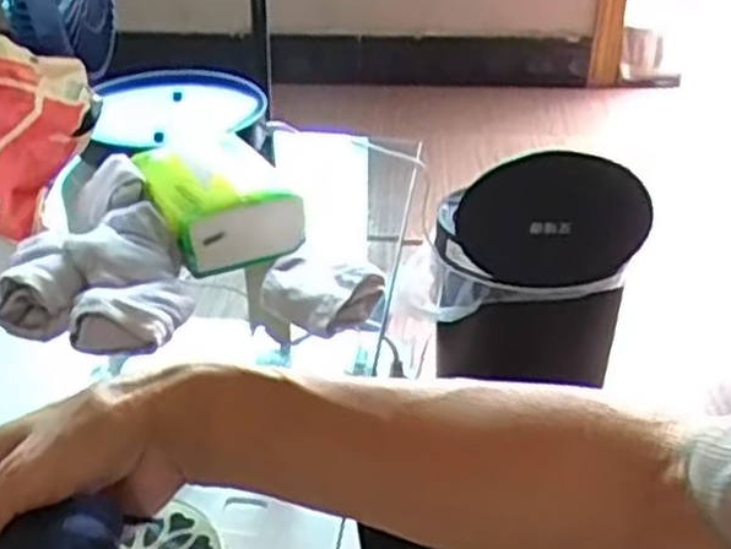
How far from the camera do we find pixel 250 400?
0.402m

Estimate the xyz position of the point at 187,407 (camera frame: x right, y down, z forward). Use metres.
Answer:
(-0.079, 0.059, 0.400)

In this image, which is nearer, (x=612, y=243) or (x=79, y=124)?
(x=79, y=124)

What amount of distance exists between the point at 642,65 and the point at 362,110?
768 millimetres

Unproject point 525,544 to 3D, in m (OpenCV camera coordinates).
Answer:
(0.071, 0.120, 0.401)

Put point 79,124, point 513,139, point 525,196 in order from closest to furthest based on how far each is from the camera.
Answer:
point 79,124
point 525,196
point 513,139

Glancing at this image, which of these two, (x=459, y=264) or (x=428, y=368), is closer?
(x=459, y=264)

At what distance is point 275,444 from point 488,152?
64.29 inches

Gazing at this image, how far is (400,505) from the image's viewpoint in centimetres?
40.6

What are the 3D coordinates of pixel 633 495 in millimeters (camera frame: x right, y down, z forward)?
(110, 91, 370)

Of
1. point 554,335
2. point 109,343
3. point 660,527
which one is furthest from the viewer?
point 554,335

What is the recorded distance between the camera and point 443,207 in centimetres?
114.4

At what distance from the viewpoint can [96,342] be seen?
604mm

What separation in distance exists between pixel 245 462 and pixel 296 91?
199.9 cm

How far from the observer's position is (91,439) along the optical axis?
1.265 feet

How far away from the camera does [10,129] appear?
0.791 metres

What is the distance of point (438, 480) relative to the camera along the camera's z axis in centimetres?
39.6

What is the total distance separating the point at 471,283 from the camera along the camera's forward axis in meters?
1.081

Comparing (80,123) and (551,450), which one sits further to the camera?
(80,123)

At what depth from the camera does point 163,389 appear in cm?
39.8

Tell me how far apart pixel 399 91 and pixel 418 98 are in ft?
0.189

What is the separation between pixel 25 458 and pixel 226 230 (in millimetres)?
317

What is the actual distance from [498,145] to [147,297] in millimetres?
1492
